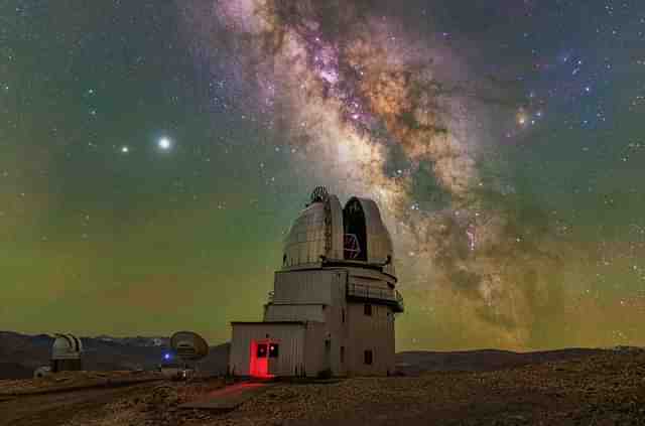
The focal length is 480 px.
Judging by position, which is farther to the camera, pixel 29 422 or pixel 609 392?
pixel 29 422

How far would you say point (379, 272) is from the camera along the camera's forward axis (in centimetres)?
3055

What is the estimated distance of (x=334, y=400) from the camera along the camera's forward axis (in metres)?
15.6

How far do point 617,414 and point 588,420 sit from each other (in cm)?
64

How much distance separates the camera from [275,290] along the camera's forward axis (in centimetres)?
3022

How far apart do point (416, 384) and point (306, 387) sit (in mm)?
4164

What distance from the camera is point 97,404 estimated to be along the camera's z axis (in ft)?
65.4

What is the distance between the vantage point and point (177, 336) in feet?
104

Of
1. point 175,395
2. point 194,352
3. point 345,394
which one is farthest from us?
point 194,352

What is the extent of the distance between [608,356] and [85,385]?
27556 mm

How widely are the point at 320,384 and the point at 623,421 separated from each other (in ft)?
42.0

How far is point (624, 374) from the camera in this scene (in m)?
14.7

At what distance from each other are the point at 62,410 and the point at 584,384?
19.1 m

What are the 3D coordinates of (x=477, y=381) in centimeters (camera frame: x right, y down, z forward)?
(538, 586, 1655)

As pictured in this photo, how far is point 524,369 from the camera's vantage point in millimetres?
18203

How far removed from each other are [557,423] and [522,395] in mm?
3591

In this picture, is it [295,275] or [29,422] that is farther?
[295,275]

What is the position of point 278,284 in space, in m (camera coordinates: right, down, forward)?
(-2.79, 4.55, 30.25)

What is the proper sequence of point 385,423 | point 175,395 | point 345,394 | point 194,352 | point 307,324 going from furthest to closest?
1. point 194,352
2. point 307,324
3. point 175,395
4. point 345,394
5. point 385,423

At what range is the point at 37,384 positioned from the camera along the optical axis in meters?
28.3

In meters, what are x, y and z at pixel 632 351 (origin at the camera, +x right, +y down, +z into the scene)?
(11.89, 5.33, 18.23)

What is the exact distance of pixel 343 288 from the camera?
28.4 meters
